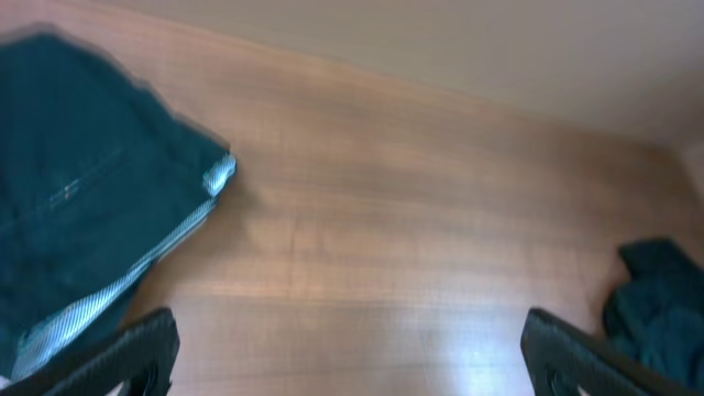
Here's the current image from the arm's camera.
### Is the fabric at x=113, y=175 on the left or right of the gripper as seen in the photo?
Left.

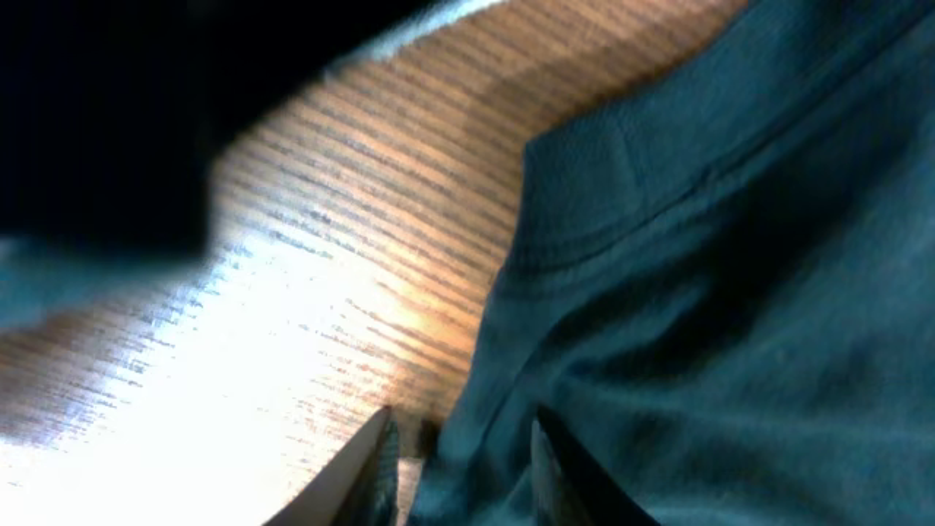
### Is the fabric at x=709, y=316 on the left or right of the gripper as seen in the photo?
Right.

